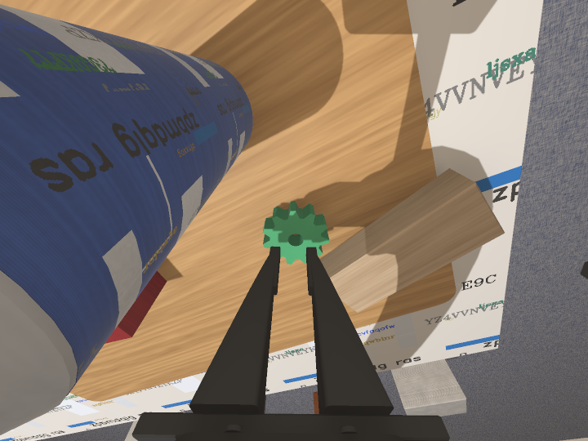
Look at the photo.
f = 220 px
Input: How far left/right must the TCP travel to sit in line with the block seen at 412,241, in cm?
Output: My estimate is 8 centimetres to the right.
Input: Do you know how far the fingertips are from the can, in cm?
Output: Around 13 centimetres, I'd say.
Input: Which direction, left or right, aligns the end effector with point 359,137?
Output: Right!
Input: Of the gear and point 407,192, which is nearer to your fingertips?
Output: It's the gear that's closer.
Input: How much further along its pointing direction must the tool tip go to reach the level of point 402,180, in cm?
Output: 3 centimetres from the fingertips.
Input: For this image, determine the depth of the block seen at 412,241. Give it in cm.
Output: 15 centimetres from the camera.
